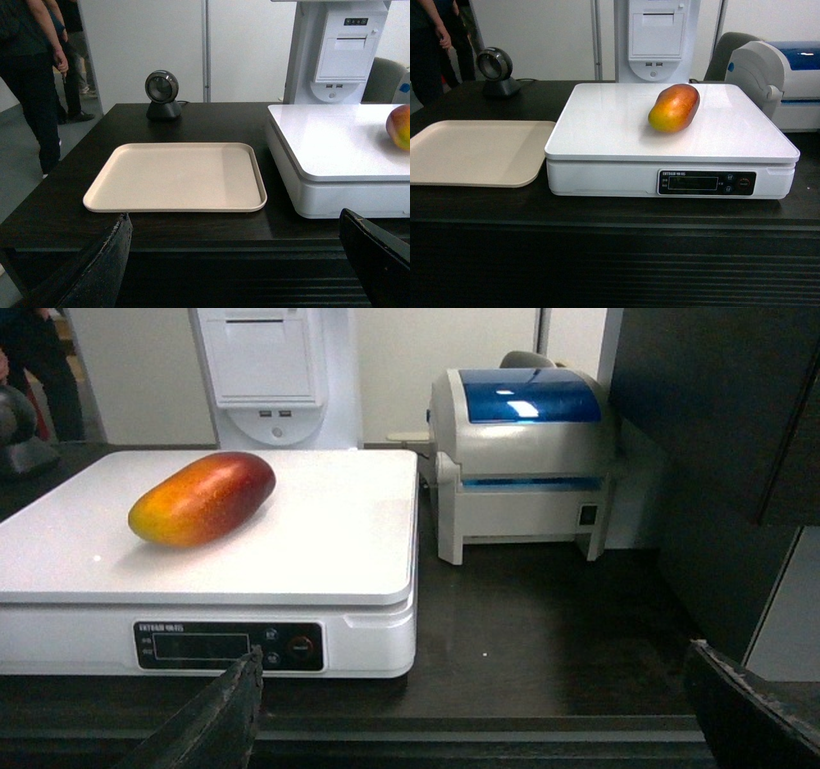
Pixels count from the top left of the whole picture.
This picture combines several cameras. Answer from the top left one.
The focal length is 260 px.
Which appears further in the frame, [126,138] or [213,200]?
[126,138]

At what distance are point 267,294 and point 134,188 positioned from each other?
0.925ft

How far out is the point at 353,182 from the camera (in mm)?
350

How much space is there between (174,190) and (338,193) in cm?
26.2

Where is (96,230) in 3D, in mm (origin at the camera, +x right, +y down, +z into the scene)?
(-170, 106, 380)

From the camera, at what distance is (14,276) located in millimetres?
402

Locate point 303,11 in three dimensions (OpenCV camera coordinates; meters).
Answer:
(0.205, -0.328, 0.570)

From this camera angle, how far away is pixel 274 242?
1.193 ft

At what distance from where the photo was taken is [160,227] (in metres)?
0.385

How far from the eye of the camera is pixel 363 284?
0.086 meters

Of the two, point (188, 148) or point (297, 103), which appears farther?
point (297, 103)

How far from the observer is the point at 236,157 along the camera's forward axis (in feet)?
1.791

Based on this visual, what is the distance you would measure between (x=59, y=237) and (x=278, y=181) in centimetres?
36.5

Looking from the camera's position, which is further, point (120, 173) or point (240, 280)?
point (120, 173)

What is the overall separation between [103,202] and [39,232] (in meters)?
0.097

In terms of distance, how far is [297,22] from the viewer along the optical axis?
23.75 inches

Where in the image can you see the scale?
(333, 148)

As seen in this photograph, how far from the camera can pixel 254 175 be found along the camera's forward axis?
488mm
